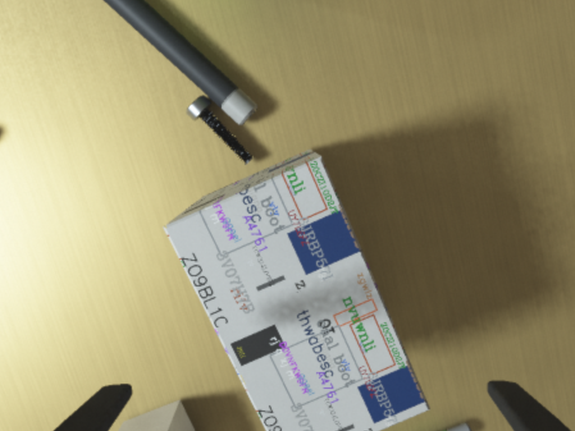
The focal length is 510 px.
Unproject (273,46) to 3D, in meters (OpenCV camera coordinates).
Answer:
(-0.006, -0.075, 0.227)

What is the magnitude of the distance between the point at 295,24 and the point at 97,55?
0.09 metres

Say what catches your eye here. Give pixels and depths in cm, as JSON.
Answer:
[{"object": "box", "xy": [297, 308], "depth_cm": 16.3}, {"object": "bolt", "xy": [217, 125], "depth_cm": 22.4}, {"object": "marker", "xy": [145, 19], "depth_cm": 21.4}]

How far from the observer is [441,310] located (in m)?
0.25

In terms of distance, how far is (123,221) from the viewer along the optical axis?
23.9 cm

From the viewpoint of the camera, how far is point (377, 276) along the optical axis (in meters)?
0.24

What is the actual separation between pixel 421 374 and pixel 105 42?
216 millimetres

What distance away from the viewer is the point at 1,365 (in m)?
0.25

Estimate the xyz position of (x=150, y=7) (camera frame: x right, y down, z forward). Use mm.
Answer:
(-57, -87, 216)

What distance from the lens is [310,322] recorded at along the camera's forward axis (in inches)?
6.46

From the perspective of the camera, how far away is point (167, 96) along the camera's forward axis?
0.755 feet

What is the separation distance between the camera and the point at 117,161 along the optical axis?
23.5 centimetres

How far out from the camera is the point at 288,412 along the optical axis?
169 mm
